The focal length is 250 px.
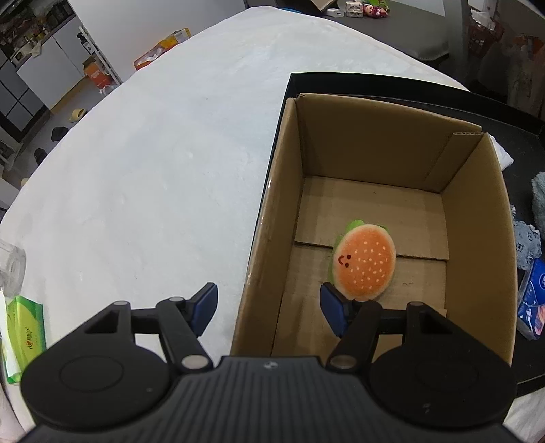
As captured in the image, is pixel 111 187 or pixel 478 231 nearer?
pixel 478 231

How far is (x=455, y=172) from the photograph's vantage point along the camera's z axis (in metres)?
0.165

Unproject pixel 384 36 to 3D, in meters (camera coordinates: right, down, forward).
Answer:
(0.242, -0.401, 0.378)

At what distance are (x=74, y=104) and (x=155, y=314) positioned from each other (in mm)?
2358

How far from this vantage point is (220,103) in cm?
31.9

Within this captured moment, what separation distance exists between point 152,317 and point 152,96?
43.0 centimetres

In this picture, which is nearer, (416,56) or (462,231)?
(462,231)

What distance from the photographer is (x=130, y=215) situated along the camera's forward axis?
27.1cm

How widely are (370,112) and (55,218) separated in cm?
47.2

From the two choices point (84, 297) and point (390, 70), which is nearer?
point (84, 297)

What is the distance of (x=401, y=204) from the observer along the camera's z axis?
20.2cm

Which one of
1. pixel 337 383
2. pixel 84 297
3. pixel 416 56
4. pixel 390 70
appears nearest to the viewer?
pixel 337 383

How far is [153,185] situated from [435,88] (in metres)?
0.368

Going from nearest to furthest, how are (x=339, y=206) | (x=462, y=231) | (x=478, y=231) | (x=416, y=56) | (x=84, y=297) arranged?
(x=478, y=231) < (x=462, y=231) < (x=339, y=206) < (x=84, y=297) < (x=416, y=56)

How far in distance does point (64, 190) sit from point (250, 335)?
0.438 meters

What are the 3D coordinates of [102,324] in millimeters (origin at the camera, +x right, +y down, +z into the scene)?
(-61, 35, 73)

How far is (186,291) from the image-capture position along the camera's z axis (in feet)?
0.715

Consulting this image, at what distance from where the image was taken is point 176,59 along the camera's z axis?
1.396 ft

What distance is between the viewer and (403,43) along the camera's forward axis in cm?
35.4

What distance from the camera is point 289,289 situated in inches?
7.68

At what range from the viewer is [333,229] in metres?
0.205

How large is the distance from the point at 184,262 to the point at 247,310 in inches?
5.34

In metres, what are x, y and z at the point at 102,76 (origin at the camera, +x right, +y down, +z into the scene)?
(-1.224, -1.113, 1.311)
